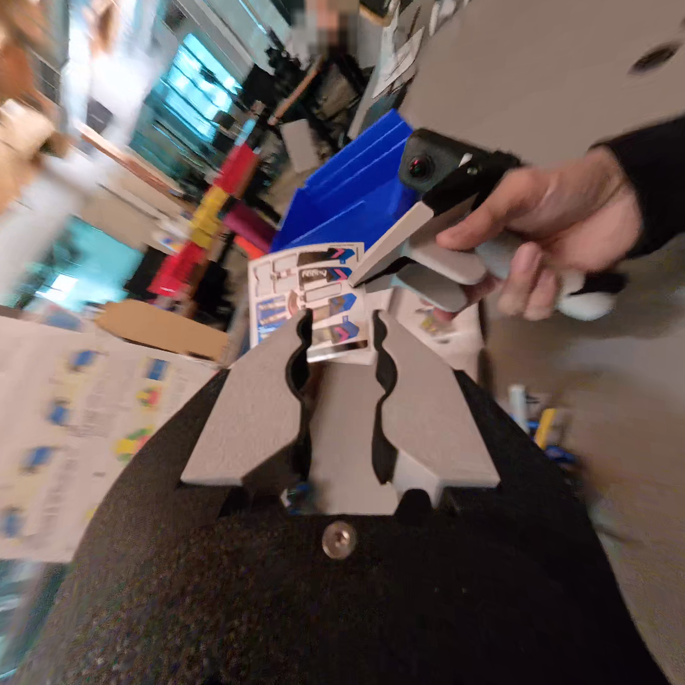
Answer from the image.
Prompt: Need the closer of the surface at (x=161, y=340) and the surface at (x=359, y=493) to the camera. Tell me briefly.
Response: Closer: the surface at (x=359, y=493)

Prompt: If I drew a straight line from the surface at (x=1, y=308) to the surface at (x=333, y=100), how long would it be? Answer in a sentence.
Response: They're about 510.4 centimeters apart.

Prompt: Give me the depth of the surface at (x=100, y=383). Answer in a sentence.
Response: The depth is 40.7 centimeters.

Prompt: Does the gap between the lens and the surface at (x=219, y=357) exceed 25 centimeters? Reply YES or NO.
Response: YES

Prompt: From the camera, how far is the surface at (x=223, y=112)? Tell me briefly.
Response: Close to 488.9 centimeters.

